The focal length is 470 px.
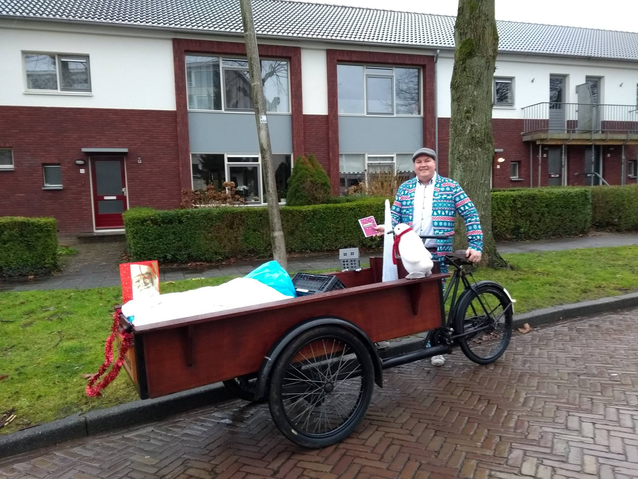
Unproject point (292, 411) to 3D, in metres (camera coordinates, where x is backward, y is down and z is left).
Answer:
(-3.33, 1.22, 0.19)

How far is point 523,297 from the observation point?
6.21 meters

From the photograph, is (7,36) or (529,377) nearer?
(529,377)

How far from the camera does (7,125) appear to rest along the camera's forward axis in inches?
534

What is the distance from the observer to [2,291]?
25.1ft

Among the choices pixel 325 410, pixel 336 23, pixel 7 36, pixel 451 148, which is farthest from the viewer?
pixel 336 23

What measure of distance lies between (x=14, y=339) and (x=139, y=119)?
36.3 feet

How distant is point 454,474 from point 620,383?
6.82 ft

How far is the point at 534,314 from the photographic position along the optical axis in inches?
222

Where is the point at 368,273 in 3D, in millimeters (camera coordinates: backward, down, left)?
(-3988, 287, -417)

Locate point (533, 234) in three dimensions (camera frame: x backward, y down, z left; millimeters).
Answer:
(-12172, -125, -5554)

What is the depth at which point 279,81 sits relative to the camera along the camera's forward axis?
16.3m

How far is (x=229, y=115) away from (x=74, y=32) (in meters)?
5.06

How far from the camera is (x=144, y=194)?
1475 cm

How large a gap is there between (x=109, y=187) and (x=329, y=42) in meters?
8.77

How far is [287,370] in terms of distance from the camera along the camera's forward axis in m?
2.92

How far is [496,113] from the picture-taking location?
19094 mm

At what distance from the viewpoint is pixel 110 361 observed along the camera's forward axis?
3.01 m

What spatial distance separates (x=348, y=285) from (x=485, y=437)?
1.47 meters

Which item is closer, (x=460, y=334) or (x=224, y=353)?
(x=224, y=353)

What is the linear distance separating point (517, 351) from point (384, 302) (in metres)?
2.30

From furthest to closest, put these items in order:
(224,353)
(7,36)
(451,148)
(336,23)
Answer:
(336,23)
(7,36)
(451,148)
(224,353)

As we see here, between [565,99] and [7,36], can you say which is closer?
[7,36]
